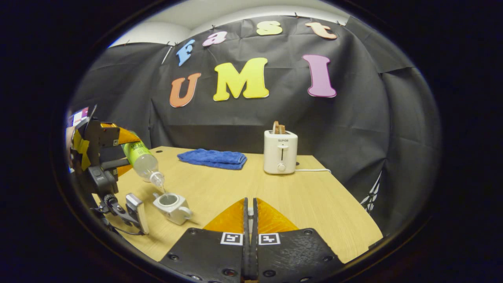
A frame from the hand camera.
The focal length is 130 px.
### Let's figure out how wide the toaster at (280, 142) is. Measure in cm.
12.4 cm.

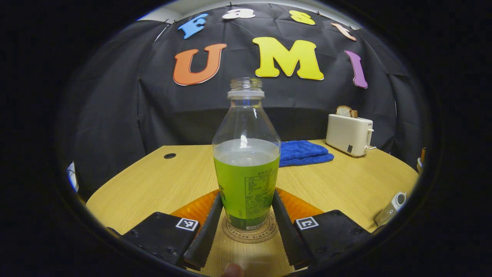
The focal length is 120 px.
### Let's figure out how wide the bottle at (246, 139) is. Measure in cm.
5.5 cm.

